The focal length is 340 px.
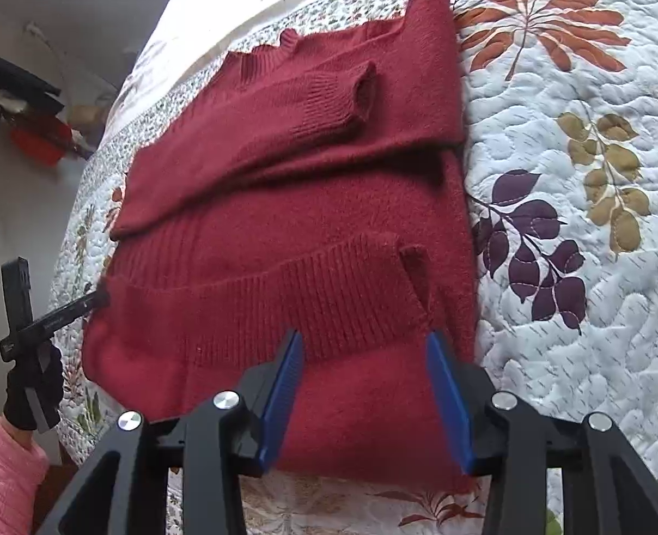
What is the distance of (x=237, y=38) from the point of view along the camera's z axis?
0.469 metres

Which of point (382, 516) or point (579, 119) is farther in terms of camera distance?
point (382, 516)

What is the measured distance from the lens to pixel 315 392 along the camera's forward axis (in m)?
0.200

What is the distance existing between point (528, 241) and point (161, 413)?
1.023ft

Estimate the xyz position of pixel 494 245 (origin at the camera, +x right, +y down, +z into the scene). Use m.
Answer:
(0.085, -0.011, 0.157)

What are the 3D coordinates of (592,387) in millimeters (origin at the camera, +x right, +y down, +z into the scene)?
(130, 62, 121)

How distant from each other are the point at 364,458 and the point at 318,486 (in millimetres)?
72

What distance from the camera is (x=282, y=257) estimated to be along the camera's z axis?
0.817ft

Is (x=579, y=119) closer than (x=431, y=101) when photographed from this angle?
Yes

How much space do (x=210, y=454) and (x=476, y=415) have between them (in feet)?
0.214

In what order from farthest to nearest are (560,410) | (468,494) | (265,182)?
(265,182) → (468,494) → (560,410)

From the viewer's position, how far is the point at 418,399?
0.548 feet

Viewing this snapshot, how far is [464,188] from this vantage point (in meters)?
0.184

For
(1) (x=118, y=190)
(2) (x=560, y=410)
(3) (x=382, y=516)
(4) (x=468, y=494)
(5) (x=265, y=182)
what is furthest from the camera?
(1) (x=118, y=190)

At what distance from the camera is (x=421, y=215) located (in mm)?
197

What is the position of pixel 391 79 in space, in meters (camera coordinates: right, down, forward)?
(0.048, -0.153, 0.238)

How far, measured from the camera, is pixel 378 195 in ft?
0.713

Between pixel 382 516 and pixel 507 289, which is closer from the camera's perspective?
pixel 507 289

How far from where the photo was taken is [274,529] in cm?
21.1

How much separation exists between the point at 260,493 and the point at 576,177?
0.320 meters

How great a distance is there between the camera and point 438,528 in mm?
152

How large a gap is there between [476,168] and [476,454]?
0.161m

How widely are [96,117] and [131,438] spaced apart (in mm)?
2626
